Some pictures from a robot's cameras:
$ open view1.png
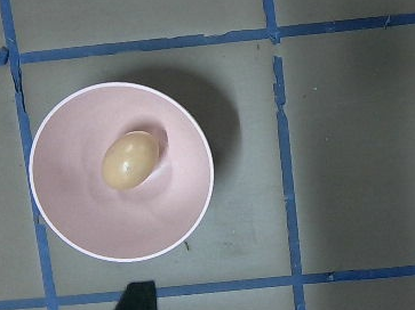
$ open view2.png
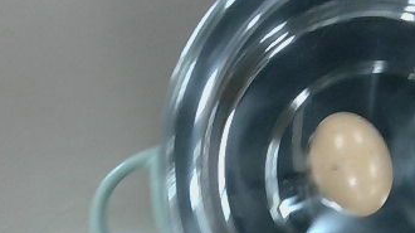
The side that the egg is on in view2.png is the right.
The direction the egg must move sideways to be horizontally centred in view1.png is right.
